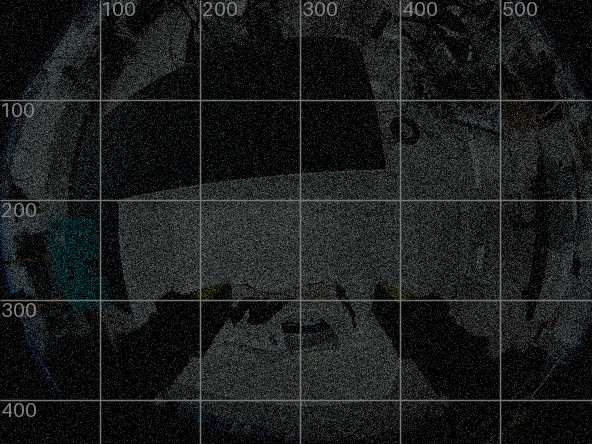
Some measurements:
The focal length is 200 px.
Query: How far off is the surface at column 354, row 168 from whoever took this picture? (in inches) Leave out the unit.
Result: 12.1
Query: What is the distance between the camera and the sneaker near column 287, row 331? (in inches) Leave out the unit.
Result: 11.0
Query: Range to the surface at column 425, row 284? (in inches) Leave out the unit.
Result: 41.2
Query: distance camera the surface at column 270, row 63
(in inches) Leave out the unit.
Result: 12.7
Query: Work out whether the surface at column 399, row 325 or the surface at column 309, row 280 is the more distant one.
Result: surface at column 309, row 280
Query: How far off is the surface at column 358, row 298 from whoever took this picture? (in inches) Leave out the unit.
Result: 12.0
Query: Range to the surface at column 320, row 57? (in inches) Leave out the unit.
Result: 12.4
